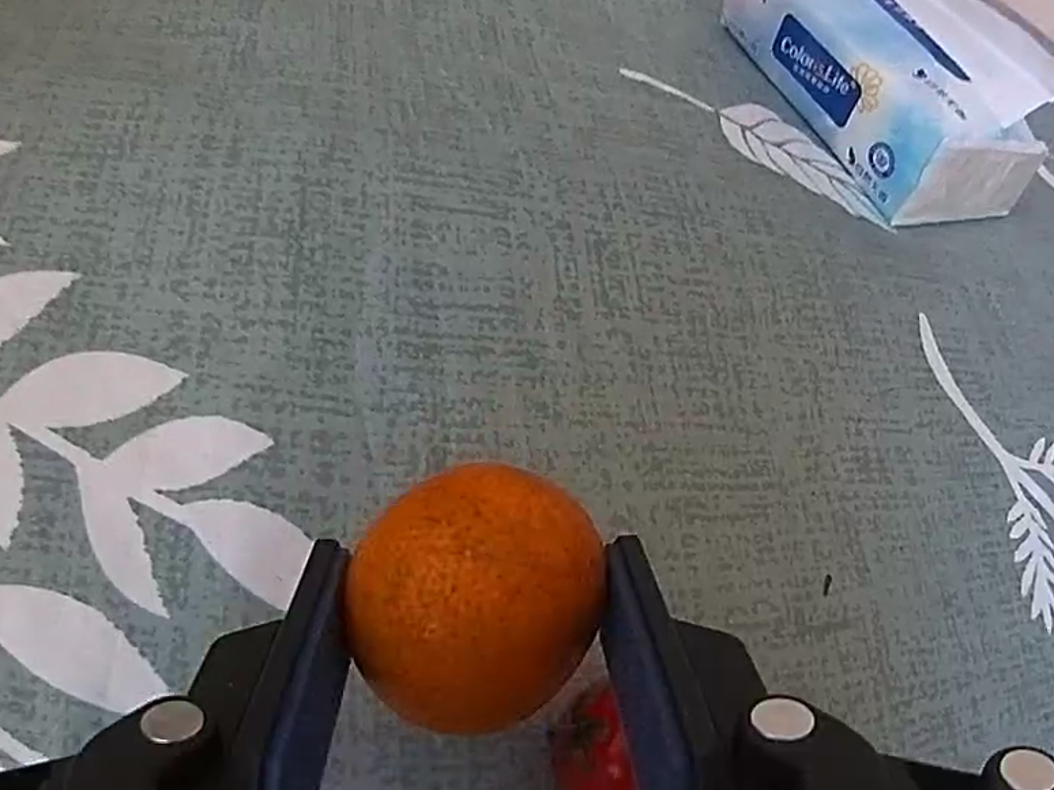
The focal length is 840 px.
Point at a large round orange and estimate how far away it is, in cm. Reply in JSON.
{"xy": [473, 594], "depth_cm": 10.2}
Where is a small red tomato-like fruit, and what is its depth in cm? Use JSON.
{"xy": [594, 772], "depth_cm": 12.9}
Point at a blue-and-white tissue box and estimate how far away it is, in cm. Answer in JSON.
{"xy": [911, 78], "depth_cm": 25.6}
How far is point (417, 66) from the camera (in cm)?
24.7
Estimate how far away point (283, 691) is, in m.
0.083
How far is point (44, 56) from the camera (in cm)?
20.9
